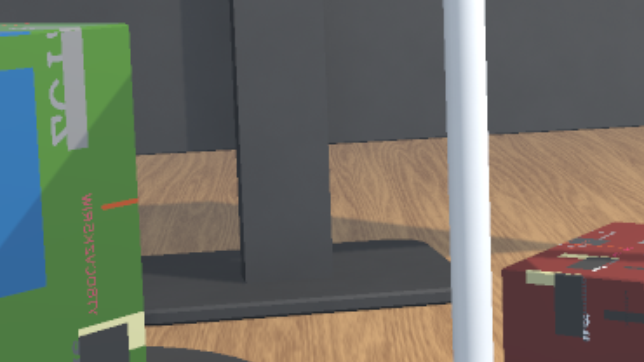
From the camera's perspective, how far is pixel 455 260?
1.962 ft

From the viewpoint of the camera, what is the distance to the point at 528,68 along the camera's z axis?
999 mm

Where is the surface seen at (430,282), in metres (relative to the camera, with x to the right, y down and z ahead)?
(0.066, 0.062, 0.944)

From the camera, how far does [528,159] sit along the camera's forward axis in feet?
5.044

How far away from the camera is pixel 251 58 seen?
0.943 meters

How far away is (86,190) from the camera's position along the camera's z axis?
440mm

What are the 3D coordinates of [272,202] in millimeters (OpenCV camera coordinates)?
(-31, 13, 957)

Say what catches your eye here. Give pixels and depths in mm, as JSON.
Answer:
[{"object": "box", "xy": [622, 335], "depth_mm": 638}]

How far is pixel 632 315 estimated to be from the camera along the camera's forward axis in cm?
63.4

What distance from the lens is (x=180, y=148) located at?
0.970m

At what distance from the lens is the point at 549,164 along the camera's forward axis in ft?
4.908
